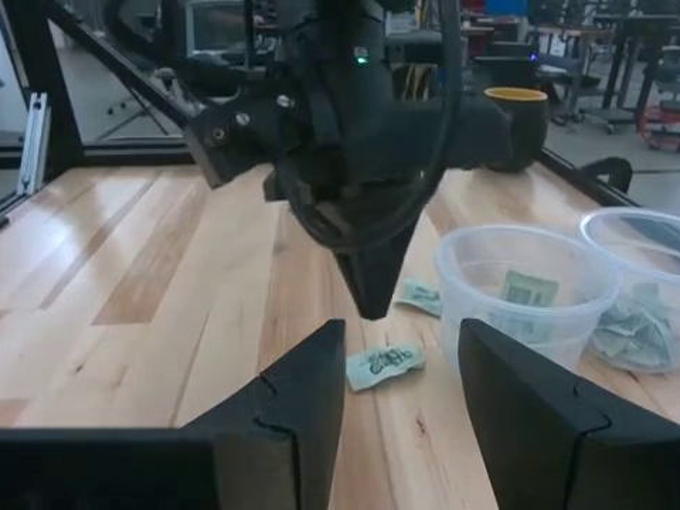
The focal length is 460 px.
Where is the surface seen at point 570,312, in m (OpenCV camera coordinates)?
(0.119, 0.030, 0.233)

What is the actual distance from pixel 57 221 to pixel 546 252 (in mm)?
515

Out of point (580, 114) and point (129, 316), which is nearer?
point (129, 316)

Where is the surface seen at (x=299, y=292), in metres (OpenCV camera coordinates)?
(-0.035, 0.032, 0.402)

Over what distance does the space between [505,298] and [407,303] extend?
0.094 metres

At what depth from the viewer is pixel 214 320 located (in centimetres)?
36.9

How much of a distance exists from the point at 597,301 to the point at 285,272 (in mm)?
268

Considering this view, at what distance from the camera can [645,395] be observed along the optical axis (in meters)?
0.291

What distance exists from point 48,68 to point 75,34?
58 millimetres

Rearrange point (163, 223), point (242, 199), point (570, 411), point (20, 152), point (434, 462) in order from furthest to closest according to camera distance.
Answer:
point (20, 152)
point (242, 199)
point (163, 223)
point (434, 462)
point (570, 411)

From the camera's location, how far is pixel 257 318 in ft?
1.222

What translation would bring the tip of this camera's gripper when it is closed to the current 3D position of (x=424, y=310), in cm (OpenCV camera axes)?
(5.4, 2.7, 26.9)

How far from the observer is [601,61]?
3.629m

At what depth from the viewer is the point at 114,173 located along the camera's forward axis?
0.675 m

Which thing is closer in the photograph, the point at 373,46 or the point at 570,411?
the point at 570,411

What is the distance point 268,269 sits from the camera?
0.437 metres

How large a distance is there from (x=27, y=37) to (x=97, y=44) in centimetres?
7.8

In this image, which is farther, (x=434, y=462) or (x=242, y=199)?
(x=242, y=199)

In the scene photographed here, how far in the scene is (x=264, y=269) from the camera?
437 mm

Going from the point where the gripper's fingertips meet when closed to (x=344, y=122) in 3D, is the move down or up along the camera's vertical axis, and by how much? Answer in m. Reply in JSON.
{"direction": "up", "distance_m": 0.075}

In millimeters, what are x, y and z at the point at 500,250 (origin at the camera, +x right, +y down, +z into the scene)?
(113, -4, 321)

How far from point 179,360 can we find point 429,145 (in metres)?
0.245

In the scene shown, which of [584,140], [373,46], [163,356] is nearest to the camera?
[373,46]

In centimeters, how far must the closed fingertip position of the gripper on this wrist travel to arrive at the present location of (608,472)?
5.9

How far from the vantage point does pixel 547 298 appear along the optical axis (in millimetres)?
293

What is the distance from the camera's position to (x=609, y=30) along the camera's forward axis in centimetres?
345.4

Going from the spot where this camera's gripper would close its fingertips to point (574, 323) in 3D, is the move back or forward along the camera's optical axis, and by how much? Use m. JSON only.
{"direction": "forward", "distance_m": 0.128}
